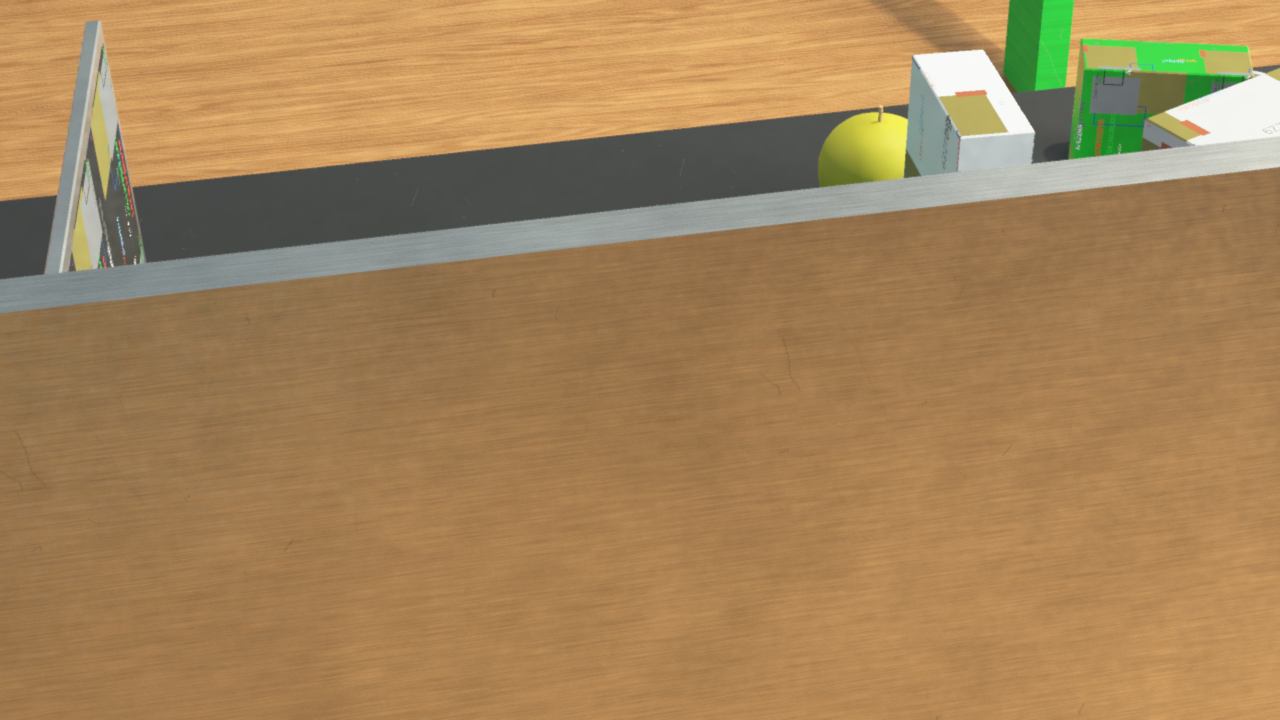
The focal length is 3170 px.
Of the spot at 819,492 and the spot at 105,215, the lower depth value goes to the spot at 819,492.
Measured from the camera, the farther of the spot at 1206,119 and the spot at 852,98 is the spot at 852,98.
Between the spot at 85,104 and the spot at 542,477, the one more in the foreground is the spot at 542,477.
